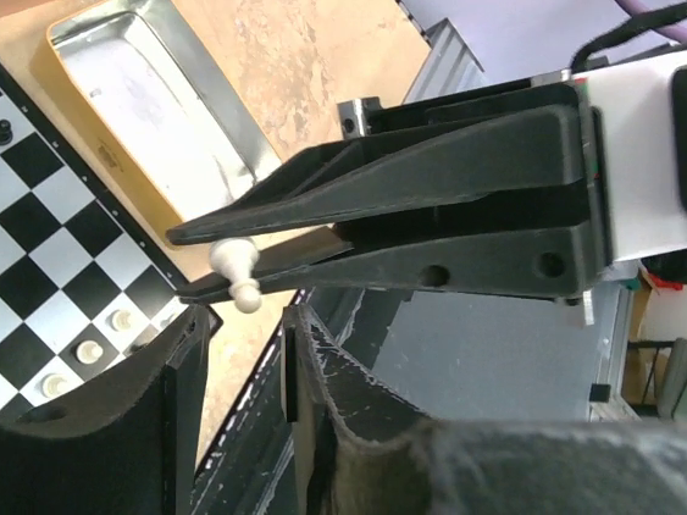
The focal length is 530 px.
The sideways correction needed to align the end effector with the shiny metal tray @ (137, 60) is 11 cm to the left.
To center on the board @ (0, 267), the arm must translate left.
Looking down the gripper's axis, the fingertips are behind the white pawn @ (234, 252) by 2 cm.
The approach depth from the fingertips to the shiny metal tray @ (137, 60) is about 32 cm.
